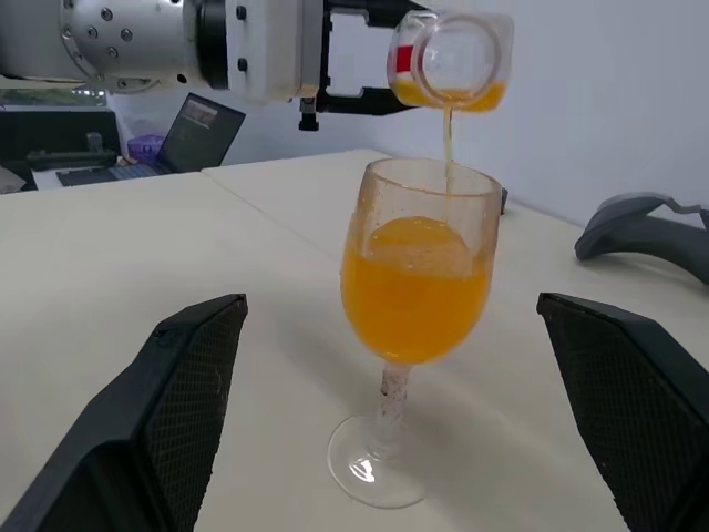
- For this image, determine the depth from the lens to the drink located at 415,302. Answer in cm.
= 17.9
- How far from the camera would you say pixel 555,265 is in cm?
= 50.8
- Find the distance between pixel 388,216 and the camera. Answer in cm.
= 18.1
